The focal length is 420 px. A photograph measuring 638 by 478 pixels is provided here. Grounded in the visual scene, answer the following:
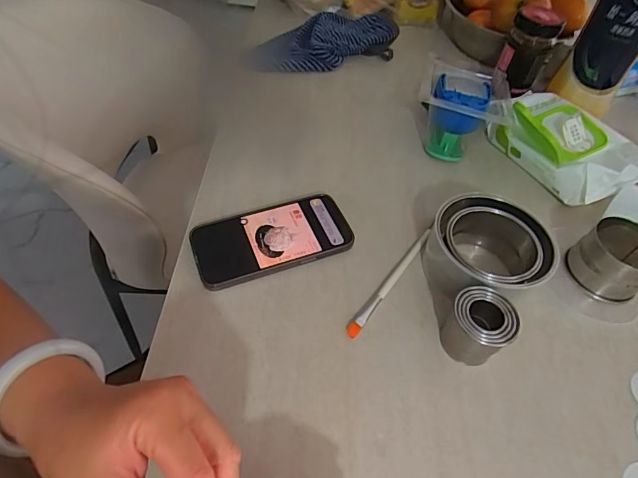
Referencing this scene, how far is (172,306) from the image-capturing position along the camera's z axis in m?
0.390

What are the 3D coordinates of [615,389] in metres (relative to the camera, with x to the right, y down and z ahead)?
(0.262, 0.133, 0.374)

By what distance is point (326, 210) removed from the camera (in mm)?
459

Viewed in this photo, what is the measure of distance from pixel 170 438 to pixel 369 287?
9.44 inches

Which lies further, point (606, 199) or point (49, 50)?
point (49, 50)

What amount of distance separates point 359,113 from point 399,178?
147 mm

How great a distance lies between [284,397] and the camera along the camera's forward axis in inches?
13.58

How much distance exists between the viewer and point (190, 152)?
1.000 meters

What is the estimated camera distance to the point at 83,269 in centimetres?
139.5

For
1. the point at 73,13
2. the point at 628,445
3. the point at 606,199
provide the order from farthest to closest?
the point at 73,13, the point at 606,199, the point at 628,445

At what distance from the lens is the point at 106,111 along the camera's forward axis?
908 mm

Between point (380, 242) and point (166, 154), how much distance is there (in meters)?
0.737

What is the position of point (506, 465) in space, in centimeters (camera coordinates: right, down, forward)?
(14.5, 17.6, 32.8)

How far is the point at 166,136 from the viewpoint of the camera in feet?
3.184

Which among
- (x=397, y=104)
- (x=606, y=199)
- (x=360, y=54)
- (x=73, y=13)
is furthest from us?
(x=73, y=13)

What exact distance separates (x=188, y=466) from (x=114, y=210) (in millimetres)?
464

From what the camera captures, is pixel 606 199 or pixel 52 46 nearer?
pixel 606 199

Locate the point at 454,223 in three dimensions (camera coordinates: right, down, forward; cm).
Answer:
(13.5, -1.5, 41.8)

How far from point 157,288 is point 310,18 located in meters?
0.558

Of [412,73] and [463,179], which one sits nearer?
[463,179]

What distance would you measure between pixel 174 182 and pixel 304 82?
21.24 inches

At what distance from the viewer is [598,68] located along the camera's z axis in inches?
21.25

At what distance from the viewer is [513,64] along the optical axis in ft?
1.974
